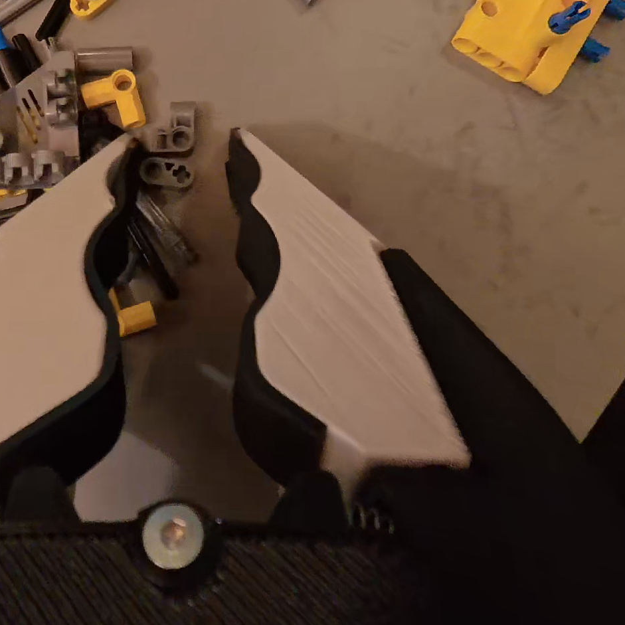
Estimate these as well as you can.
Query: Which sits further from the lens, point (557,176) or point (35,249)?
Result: point (557,176)
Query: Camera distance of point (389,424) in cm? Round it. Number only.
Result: 8
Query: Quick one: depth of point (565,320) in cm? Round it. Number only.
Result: 18
